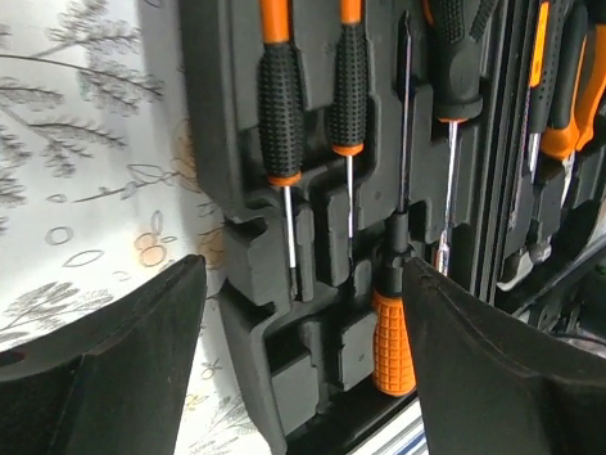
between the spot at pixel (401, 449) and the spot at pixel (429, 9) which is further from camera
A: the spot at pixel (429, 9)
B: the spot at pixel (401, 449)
B
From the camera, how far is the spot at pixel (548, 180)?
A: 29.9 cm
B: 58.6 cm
A
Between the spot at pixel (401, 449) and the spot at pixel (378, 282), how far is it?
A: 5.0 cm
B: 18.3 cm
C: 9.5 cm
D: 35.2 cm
B
